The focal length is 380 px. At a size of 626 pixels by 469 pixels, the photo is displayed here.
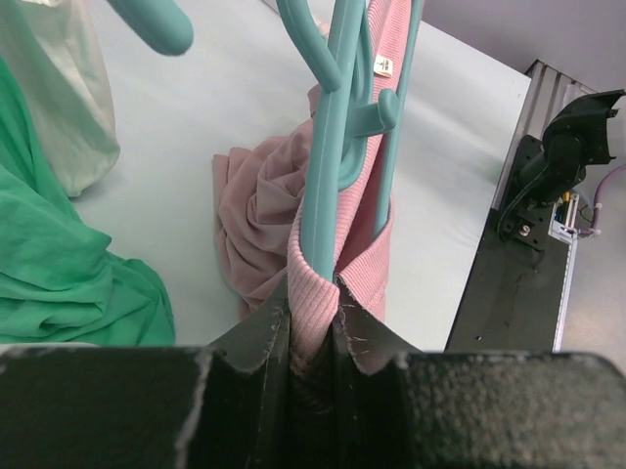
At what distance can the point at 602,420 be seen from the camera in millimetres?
31

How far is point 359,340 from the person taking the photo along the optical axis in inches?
3.29

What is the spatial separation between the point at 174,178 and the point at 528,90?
61.0 centimetres

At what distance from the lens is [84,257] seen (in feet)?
0.999

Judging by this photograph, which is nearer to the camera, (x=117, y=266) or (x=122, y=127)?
(x=117, y=266)

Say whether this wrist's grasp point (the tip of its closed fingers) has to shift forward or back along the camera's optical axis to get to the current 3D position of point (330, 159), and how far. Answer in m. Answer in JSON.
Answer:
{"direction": "back", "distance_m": 0.039}

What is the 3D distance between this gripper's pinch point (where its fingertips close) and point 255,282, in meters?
0.245

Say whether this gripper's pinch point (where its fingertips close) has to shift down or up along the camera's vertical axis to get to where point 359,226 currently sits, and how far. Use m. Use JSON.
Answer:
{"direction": "up", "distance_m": 0.023}

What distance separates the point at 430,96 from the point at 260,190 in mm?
360

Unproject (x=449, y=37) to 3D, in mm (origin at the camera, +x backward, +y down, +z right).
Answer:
(-684, -361, 240)

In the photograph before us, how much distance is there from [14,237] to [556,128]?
1.768 feet

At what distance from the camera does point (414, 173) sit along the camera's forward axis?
0.525 metres

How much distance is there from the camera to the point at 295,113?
1.734 ft

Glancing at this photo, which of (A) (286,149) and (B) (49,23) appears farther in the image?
(A) (286,149)

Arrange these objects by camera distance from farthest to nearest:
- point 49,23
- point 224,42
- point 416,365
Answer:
1. point 224,42
2. point 49,23
3. point 416,365

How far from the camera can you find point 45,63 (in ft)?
1.015

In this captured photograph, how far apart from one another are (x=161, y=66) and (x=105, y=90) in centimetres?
22.2

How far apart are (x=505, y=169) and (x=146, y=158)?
49.6cm

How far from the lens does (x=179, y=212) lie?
43.0 cm

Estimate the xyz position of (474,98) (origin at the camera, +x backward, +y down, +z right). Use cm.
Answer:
(-62.3, -22.9, 26.0)

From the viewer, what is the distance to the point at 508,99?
0.640 m

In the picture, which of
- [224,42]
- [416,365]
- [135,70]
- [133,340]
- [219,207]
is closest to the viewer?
[416,365]

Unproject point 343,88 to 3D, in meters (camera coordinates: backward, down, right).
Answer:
(-0.115, -0.045, 0.008)

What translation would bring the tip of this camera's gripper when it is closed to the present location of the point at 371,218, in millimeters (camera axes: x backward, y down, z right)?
(-20, -26, 26)

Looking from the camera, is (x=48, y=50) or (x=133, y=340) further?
(x=133, y=340)

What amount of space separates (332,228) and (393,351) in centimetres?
4.4

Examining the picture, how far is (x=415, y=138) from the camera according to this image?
0.554 m
